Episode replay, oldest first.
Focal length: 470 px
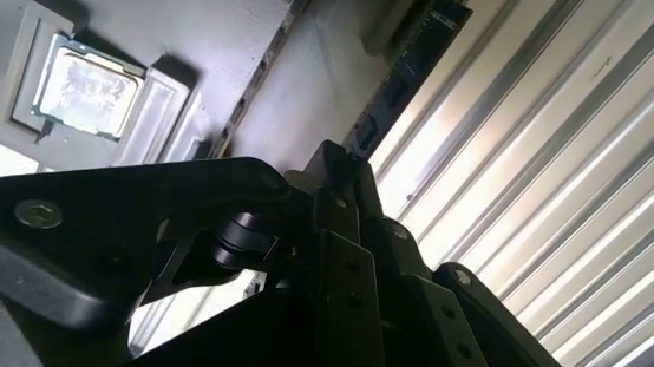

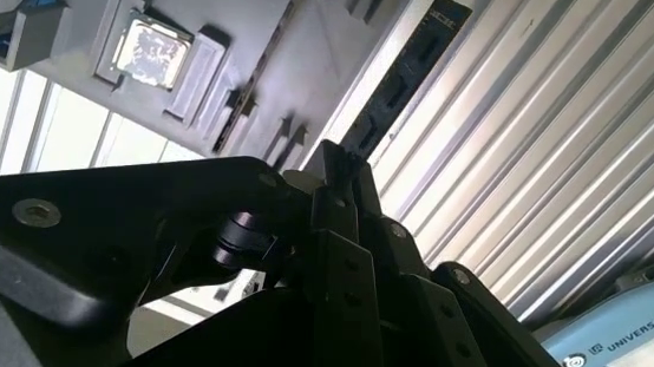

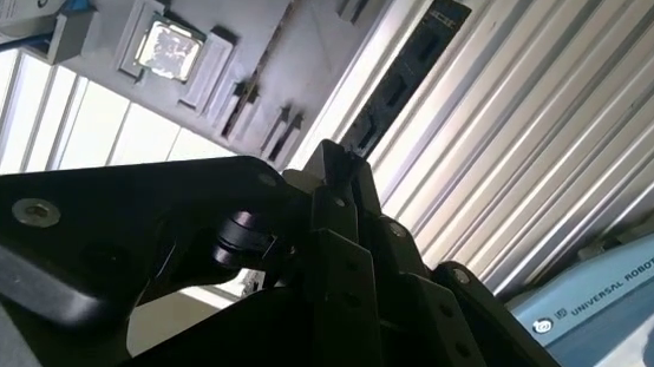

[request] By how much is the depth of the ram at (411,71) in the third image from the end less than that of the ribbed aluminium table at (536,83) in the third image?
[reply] 19.3 cm
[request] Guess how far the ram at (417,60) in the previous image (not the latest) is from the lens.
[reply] about 13.6 cm
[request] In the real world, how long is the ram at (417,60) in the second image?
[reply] about 5.3 cm
